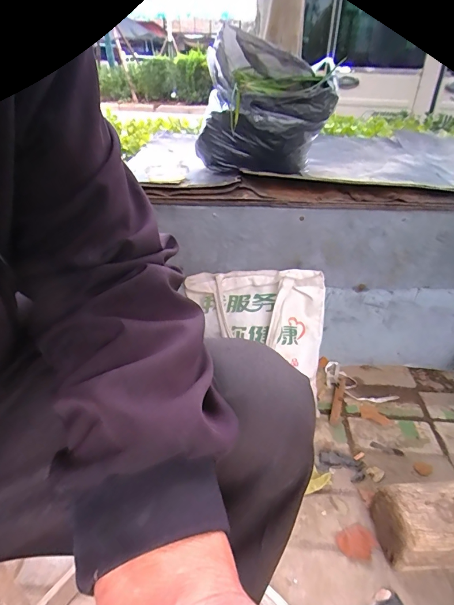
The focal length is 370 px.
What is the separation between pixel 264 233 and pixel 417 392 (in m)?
0.595

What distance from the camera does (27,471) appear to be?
254 mm

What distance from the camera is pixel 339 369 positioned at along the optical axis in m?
1.021

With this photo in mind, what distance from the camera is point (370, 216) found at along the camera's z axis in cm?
80.9

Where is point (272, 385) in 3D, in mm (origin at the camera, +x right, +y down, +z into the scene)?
(35, 64, 284)

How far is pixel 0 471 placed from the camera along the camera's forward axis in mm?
255

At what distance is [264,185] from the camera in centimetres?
83.1

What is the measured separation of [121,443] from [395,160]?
118.7 cm

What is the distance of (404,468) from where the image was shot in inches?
30.38

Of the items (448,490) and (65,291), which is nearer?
(65,291)

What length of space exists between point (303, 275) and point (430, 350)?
435 mm

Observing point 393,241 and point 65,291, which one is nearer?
point 65,291

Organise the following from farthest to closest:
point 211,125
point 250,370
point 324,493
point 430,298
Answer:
point 430,298 > point 211,125 > point 324,493 > point 250,370

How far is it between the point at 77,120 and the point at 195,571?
0.250 meters

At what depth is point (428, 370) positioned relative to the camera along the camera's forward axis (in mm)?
1068

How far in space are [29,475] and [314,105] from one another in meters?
0.804

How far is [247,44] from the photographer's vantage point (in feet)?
2.691

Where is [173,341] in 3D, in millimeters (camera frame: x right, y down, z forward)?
(-36, 27, 248)

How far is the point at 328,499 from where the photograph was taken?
70.7 centimetres

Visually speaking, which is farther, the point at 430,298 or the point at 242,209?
the point at 430,298

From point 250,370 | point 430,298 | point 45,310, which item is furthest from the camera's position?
point 430,298

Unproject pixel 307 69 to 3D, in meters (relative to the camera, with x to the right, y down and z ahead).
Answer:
(0.188, -0.546, 0.858)

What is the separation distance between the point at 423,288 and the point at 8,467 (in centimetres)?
92.9
